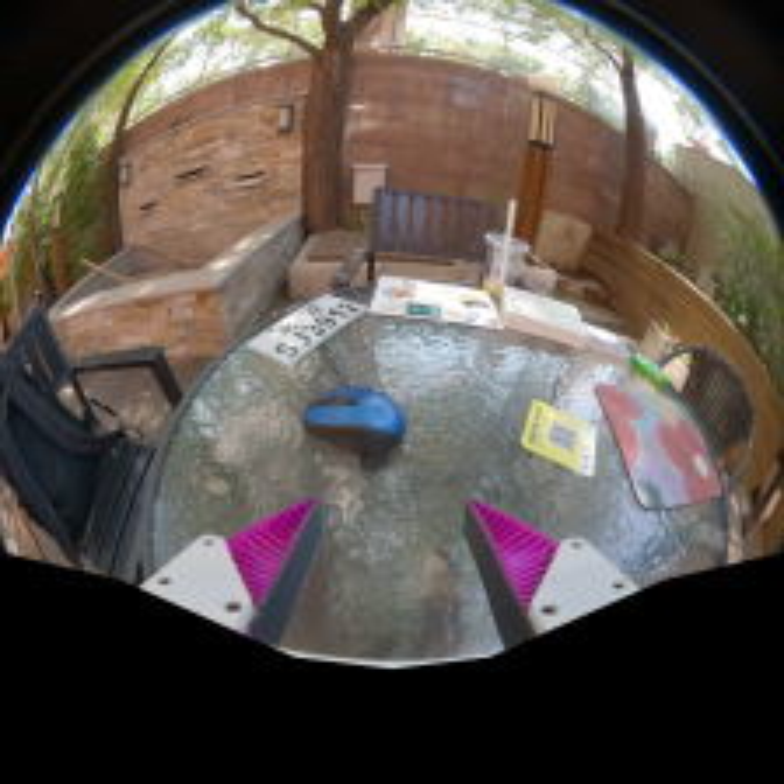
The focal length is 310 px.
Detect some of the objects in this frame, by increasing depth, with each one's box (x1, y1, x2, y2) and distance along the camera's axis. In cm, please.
- blue computer mouse: [304, 388, 406, 466], 24.9 cm
- yellow card: [522, 399, 595, 476], 29.7 cm
- white box: [500, 287, 592, 350], 44.0 cm
- clear plastic cup: [483, 231, 528, 298], 47.9 cm
- sticker sheet: [371, 276, 504, 329], 49.1 cm
- brown wooden bench: [332, 189, 497, 290], 101.6 cm
- white box: [354, 164, 388, 206], 245.7 cm

